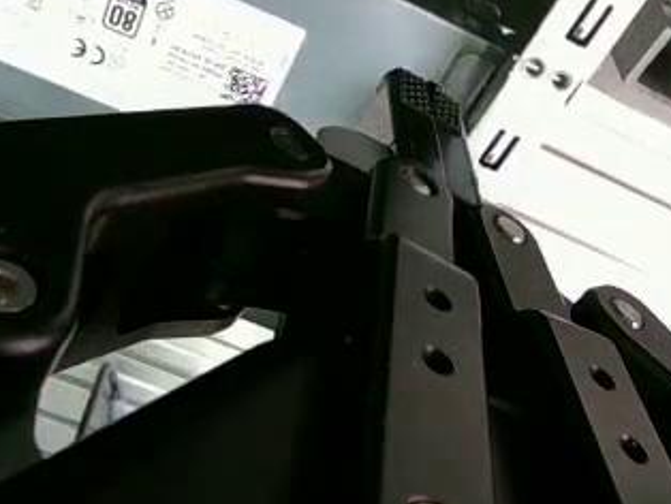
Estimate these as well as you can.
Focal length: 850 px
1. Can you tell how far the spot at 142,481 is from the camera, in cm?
6.9 cm
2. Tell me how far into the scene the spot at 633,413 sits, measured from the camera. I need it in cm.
9.2 cm
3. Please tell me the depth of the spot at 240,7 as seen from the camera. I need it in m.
0.200 m
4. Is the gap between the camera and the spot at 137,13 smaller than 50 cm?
yes
